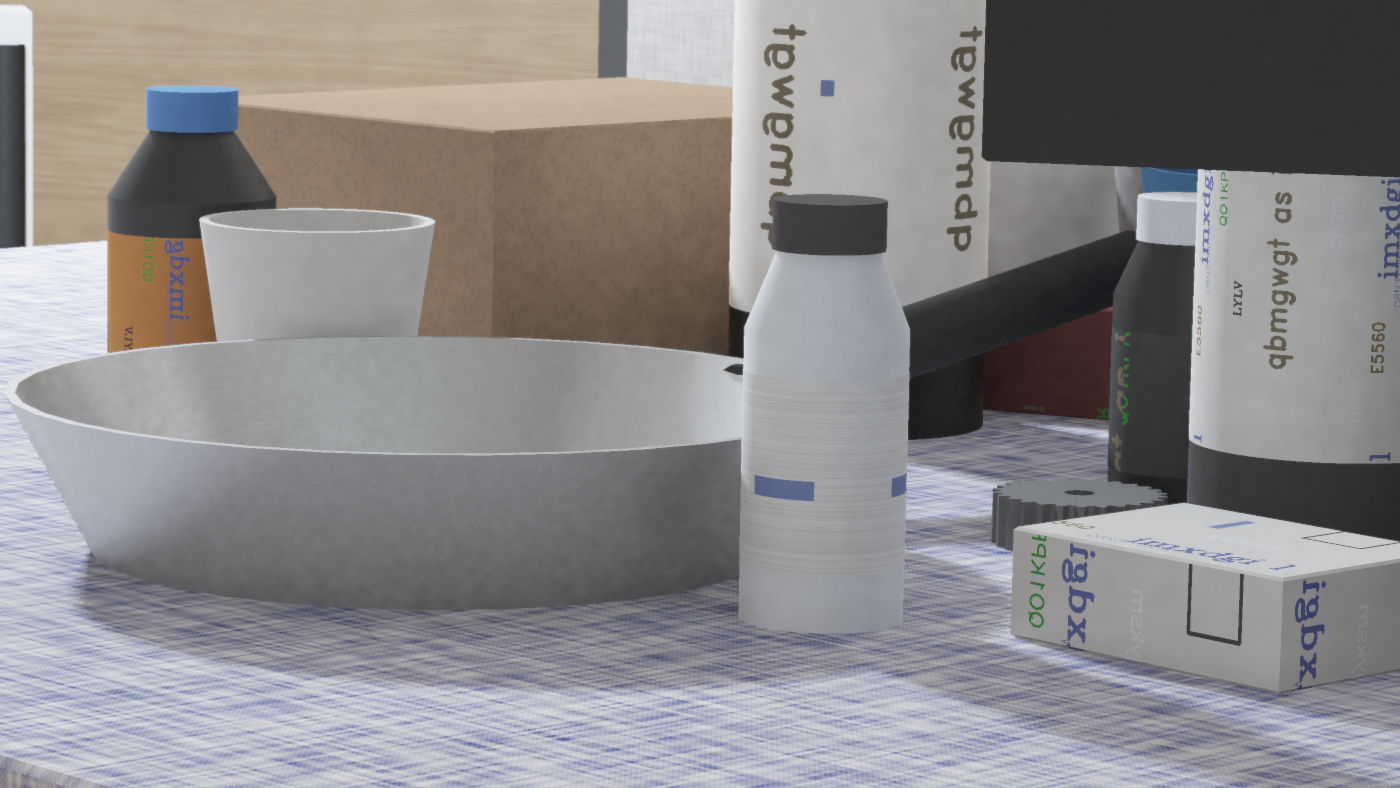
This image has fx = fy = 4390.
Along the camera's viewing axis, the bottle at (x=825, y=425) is 112.7 centimetres out.
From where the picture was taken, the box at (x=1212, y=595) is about 108.2 centimetres away.
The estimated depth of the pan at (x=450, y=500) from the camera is 113.5 centimetres.
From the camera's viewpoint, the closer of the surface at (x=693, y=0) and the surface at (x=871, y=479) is the surface at (x=871, y=479).
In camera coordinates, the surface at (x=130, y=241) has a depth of 142.1 centimetres.
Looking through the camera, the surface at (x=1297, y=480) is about 117.7 centimetres away.
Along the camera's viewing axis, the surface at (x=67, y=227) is 467.4 centimetres out.
